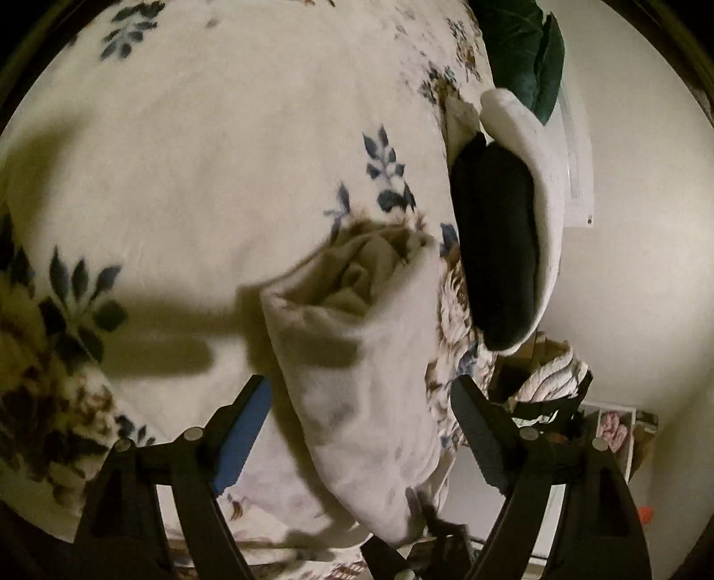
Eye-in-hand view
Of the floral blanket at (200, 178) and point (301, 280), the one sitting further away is point (301, 280).
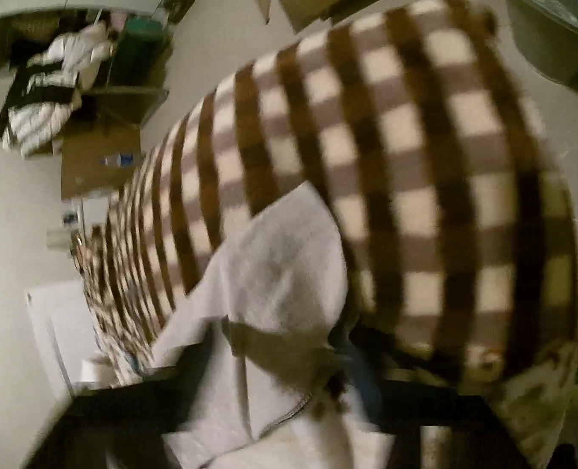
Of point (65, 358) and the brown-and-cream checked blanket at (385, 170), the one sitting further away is point (65, 358).
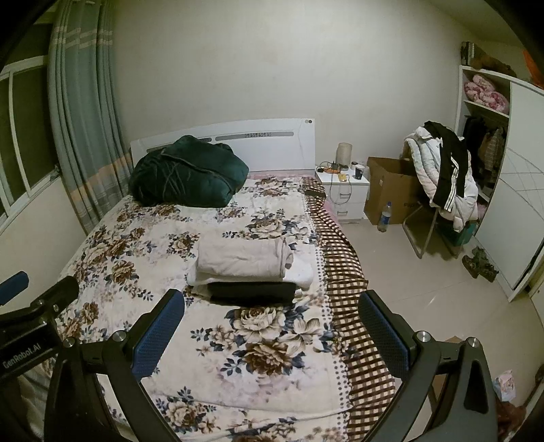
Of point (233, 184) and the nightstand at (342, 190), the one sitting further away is the nightstand at (342, 190).
